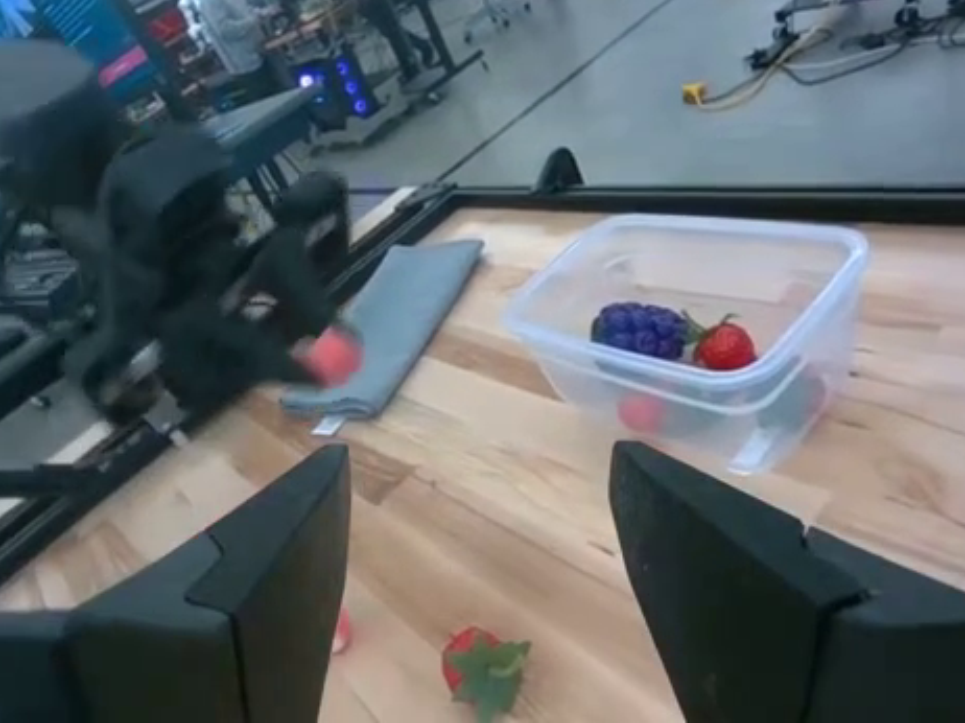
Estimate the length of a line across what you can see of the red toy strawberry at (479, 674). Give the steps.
Physical size: about 3.6 cm
Endpoints: (443, 664), (519, 687)
Apparent size = sqrt((519 - 443)^2 + (687 - 664)^2) = 79 px
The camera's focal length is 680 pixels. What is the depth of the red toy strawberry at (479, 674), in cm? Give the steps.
Depth = focal length * physical size / apparent size = 680 * 3.6 / 79 = 31.0 cm
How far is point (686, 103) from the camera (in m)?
3.04
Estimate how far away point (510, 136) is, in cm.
369.6
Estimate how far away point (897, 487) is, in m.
0.32
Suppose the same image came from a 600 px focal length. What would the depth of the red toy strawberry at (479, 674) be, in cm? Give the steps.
Depth = focal length * physical size / apparent size = 600 * 3.6 / 79 = 27.3 cm
